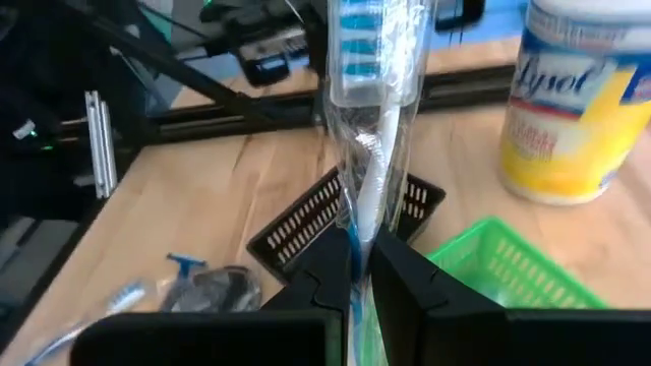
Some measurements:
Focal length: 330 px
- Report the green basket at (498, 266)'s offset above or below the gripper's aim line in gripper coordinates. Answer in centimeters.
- Down: 11 centimeters.
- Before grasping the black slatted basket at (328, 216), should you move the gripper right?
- No.
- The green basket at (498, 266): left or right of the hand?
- Right.
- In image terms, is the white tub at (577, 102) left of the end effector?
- No.
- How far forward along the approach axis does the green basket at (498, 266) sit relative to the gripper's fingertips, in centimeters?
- Approx. 14 centimeters.
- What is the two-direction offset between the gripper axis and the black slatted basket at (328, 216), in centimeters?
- Left: 2 centimeters, down: 11 centimeters.
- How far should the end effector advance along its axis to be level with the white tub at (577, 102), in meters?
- Approx. 0.16 meters.
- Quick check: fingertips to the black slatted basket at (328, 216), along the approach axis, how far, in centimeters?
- Approx. 23 centimeters.
